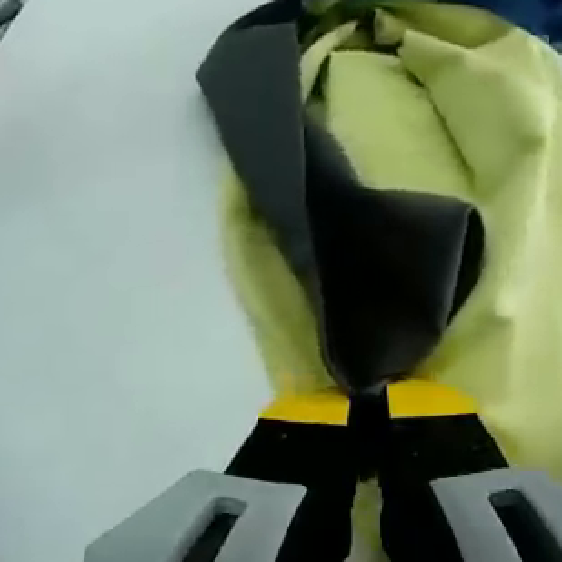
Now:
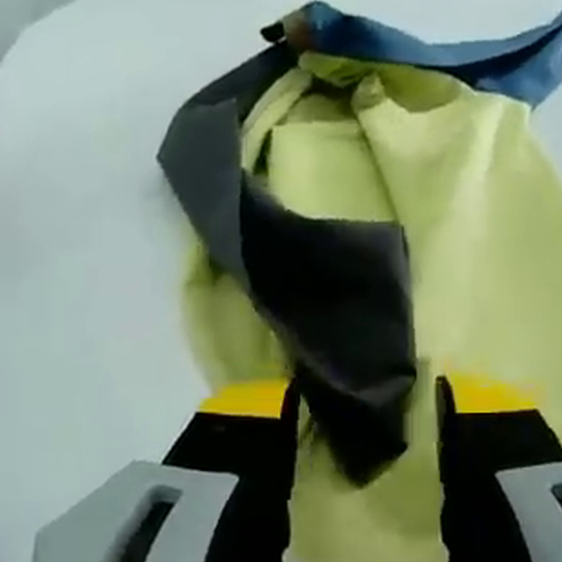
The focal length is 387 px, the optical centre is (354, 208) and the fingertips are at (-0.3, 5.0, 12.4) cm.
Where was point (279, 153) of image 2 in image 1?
[333, 83]
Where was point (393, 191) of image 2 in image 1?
[455, 146]
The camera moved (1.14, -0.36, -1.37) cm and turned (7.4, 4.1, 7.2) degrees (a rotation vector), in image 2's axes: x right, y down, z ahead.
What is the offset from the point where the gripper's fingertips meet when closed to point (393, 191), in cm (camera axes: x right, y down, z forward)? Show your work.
Same point in image 1: (455, 146)
Lens distortion: too large to triangulate
Estimated depth ≈ 20.1 cm
Right of the camera = (x - centre x) * depth / focal length = (393 - 354) * 20.1 / 387 = 2.0 cm
Down from the camera = (y - centre y) * depth / focal length = (191 - 208) * 20.1 / 387 = -0.9 cm
Offset = (right, down, depth) - fingertips = (2.0, -0.9, 20.1) - (-0.3, 5.0, 12.4) = (2.3, -5.9, 7.7) cm
Between the fingers? no
